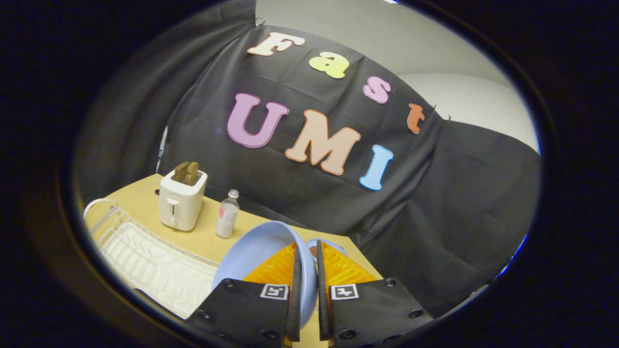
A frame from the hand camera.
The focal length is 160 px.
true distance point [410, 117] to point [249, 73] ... 119 cm
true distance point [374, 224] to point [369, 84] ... 114 cm
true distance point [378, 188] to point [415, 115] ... 77 cm
